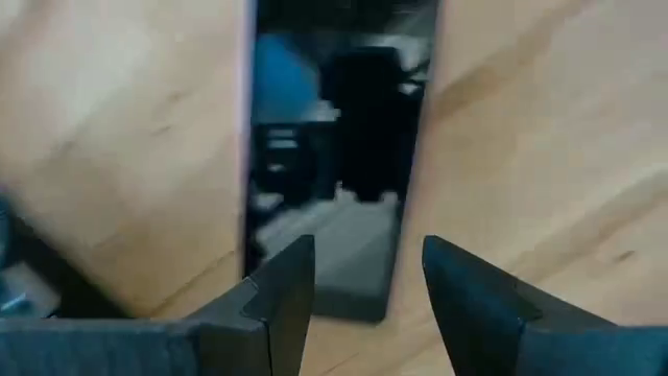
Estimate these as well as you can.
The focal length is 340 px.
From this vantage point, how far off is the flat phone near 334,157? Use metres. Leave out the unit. 0.152
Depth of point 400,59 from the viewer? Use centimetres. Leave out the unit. 13.9
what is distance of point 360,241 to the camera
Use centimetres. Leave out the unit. 16.4
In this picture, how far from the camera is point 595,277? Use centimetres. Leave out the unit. 16.7
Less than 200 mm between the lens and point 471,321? yes
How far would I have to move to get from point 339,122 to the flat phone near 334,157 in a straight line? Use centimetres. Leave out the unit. 1.5
